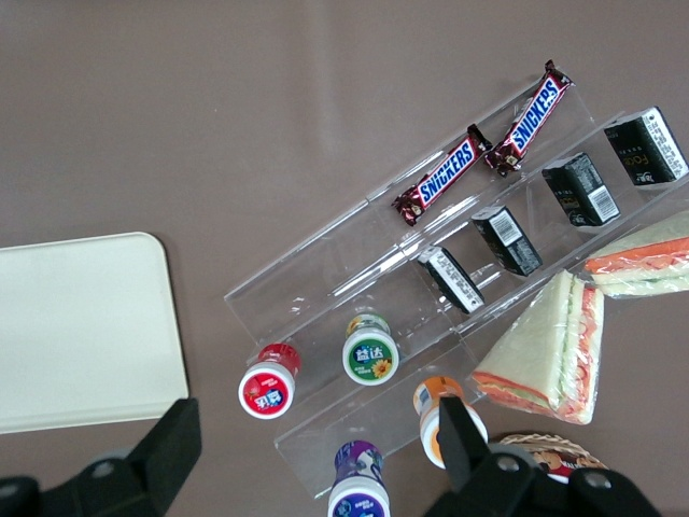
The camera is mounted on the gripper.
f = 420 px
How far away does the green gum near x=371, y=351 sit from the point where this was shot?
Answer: 40.7 cm or so.
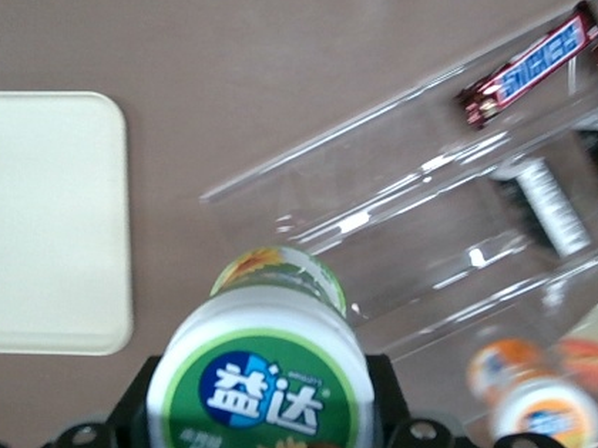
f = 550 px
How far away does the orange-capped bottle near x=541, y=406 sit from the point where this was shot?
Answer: 32.3 cm or so.
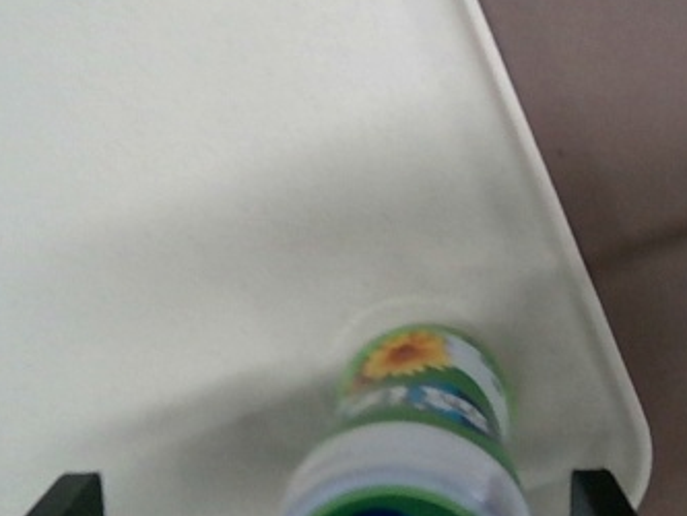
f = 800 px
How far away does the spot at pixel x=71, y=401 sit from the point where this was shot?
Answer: 25.6 cm or so.
